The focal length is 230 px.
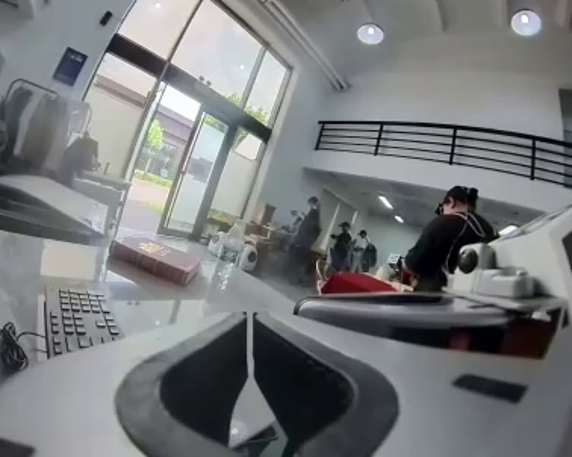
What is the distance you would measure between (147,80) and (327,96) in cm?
456.2

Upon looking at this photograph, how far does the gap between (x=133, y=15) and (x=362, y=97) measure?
16.510ft

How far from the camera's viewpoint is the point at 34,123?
1306 millimetres

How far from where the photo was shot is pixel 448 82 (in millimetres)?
3959

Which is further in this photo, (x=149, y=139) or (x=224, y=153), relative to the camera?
(x=224, y=153)

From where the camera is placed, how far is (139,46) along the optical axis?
7.600 feet

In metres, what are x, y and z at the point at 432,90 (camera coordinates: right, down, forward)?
(3.245, -2.831, 4.167)

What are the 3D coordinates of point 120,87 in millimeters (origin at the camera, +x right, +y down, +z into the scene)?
(-2298, -1991, 2376)

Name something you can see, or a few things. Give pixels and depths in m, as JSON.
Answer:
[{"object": "keyboard", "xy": [76, 318], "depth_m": 0.274}]

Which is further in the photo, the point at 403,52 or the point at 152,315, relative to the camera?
the point at 403,52

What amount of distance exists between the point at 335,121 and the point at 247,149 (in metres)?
2.383

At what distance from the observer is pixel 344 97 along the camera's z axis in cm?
534.3

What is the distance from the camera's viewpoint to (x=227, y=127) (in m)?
4.006

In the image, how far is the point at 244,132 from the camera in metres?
4.328

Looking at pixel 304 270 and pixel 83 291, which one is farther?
pixel 304 270

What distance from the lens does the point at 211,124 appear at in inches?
146.54

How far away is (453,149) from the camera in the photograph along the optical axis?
3876mm

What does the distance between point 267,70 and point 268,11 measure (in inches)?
48.48
